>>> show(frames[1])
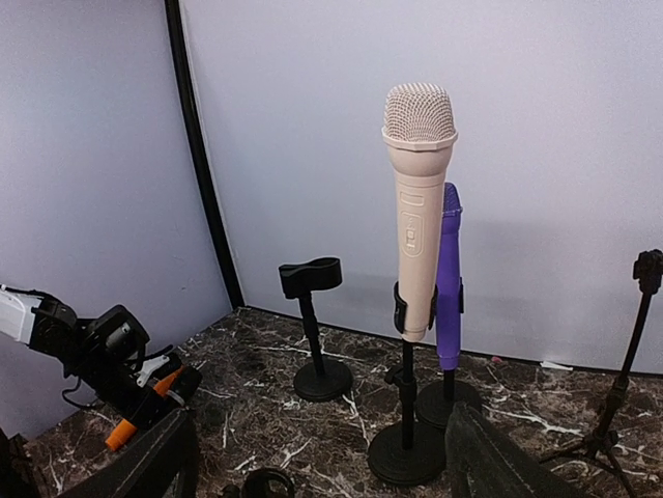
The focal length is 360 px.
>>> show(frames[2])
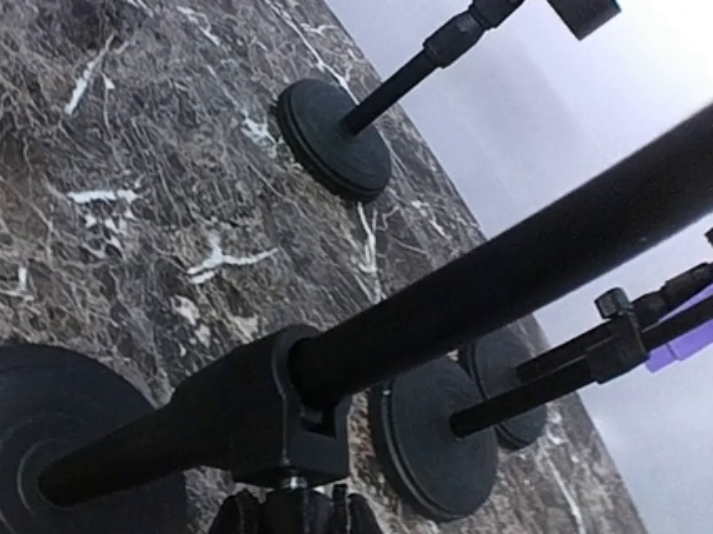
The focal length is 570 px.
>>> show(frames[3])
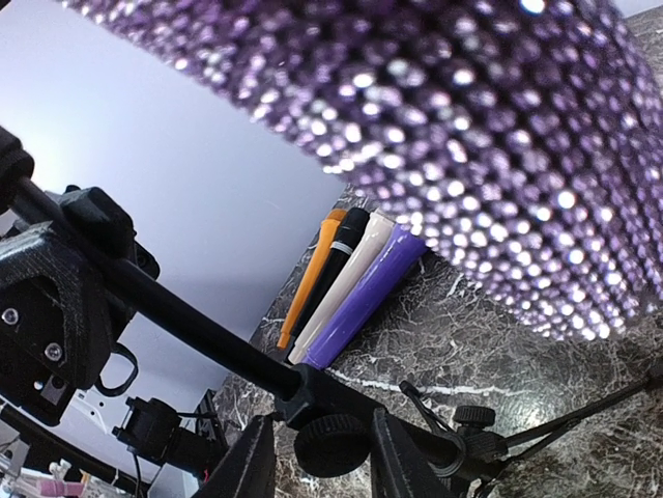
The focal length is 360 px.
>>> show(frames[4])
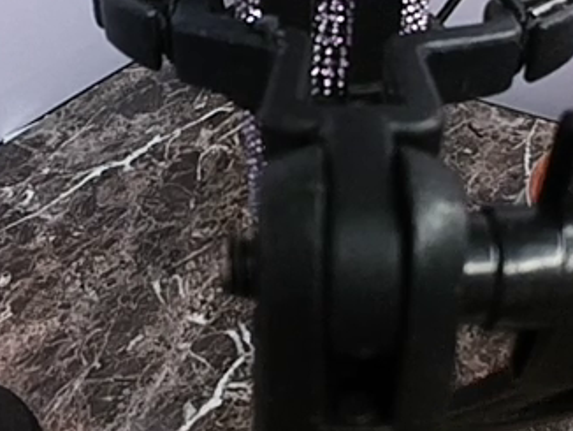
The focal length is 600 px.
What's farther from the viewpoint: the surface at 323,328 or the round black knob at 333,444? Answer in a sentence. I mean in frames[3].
That's the surface at 323,328.
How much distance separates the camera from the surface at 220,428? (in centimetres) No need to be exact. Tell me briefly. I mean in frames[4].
35 centimeters or so.
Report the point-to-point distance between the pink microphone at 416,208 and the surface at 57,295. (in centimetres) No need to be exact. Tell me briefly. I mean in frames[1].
roughly 77 centimeters
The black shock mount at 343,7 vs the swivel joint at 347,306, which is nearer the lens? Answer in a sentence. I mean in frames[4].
The swivel joint sits closer.
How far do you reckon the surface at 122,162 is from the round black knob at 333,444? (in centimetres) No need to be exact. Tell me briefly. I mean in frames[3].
Roughly 68 centimeters in a straight line.
